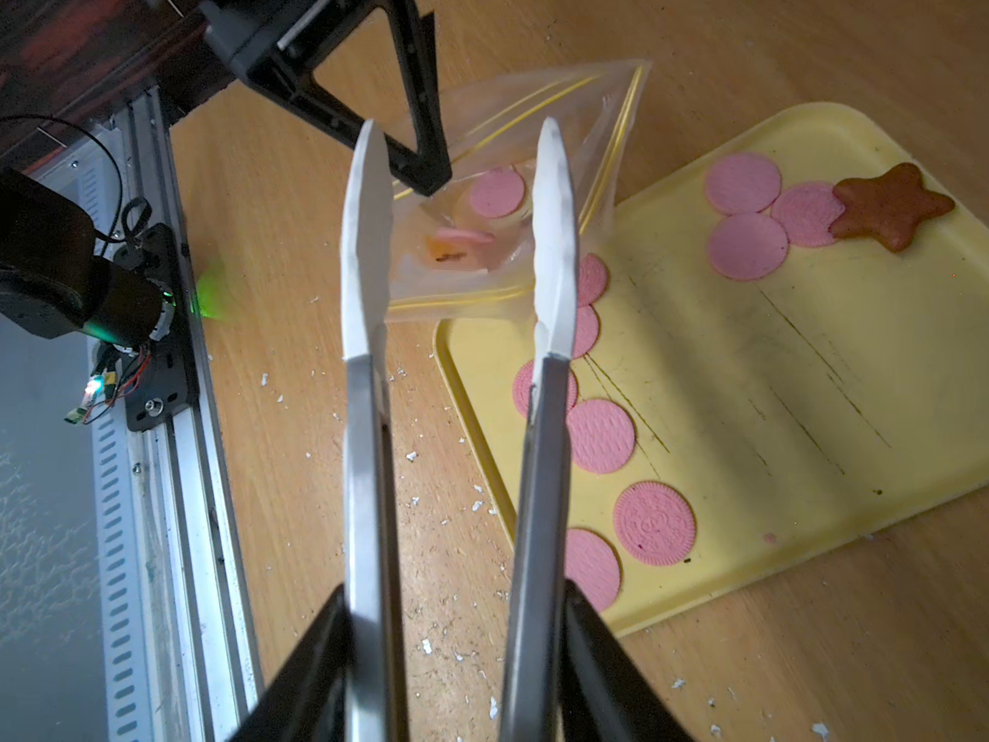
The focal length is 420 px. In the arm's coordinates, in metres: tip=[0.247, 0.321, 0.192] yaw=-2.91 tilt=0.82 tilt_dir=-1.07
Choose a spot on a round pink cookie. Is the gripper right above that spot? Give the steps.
Round pink cookie: pixel (654, 517)
Going straight down, the gripper lands at: (446, 603)
Offset right in the image ≈ 0.076 m
Offset up in the image ≈ 0.018 m
Image right, in the arm's axes = (cos(yaw), sin(yaw)) = (cos(-2.91), sin(-2.91)) = (-0.973, -0.230)
Image up, in the arm's axes = (-sin(yaw), cos(yaw)) = (0.230, -0.973)
Move = offset right × image right + offset up × image up = 0.076 × (-0.973, -0.230) + 0.018 × (0.230, -0.973) = (-0.070, -0.035) m
Goal = tip + move = (0.247, 0.321) + (-0.070, -0.035) = (0.177, 0.286) m
Length of the move = √((-0.070)² + (-0.035)²) = 0.078 m
Lined up (within 0.02 m)? 0.078 ≥ 0.02, so no
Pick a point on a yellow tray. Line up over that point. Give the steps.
Yellow tray: pixel (824, 393)
Going straight down, the gripper lands at: (446, 603)
Offset right in the image ≈ 0.172 m
Offset up in the image ≈ 0.082 m
Image right, in the arm's axes = (cos(yaw), sin(yaw)) = (cos(-2.91), sin(-2.91)) = (-0.973, -0.230)
Image up, in the arm's axes = (-sin(yaw), cos(yaw)) = (0.230, -0.973)
Move = offset right × image right + offset up × image up = 0.172 × (-0.973, -0.230) + 0.082 × (0.230, -0.973) = (-0.148, -0.119) m
Goal = tip + move = (0.247, 0.321) + (-0.148, -0.119) = (0.099, 0.202) m
Length of the move = √((-0.148)² + (-0.119)²) = 0.190 m
Lined up already (within 0.02 m)? 0.190 ≥ 0.02, so no
